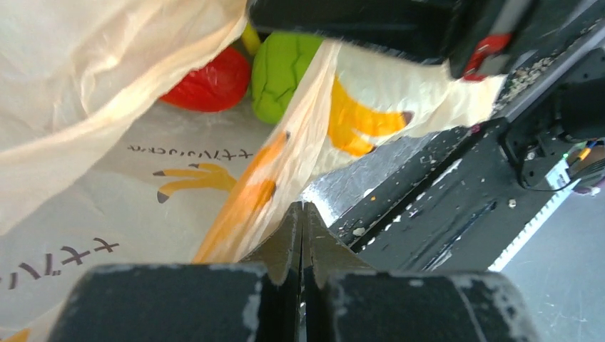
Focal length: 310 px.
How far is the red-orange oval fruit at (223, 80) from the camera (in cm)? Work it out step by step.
Actual size ~ 5.3 cm
Opposite edges: (183, 107), (249, 64)
Size in the image = sqrt((249 - 183)**2 + (107 - 64)**2) = 79 px
Distance from the camera = focal length * actual size / size in the image = 310 * 5.3 / 79 = 20.8 cm
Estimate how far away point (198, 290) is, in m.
0.03
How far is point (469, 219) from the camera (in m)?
0.31
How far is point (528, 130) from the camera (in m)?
0.33
